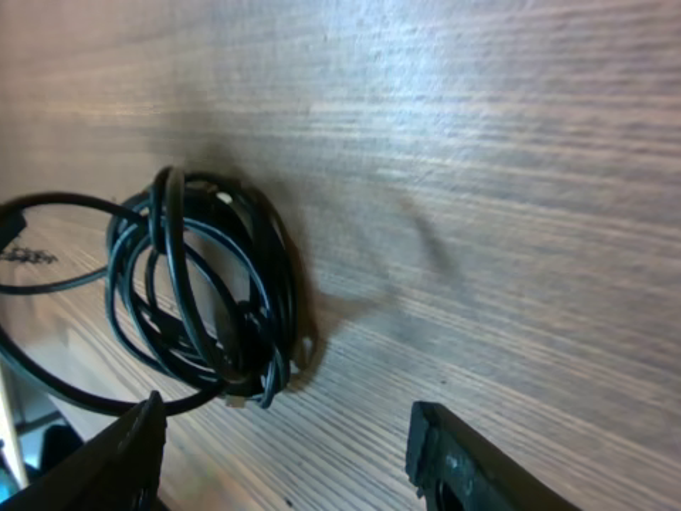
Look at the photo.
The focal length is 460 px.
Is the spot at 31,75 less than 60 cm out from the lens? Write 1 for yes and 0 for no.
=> 1
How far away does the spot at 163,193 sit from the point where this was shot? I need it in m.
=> about 0.204 m
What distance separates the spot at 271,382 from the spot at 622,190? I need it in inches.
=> about 6.7 in
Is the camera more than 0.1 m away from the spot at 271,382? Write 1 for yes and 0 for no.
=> 1
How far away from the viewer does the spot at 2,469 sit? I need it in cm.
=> about 176.9 cm
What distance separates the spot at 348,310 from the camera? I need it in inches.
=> about 8.1 in
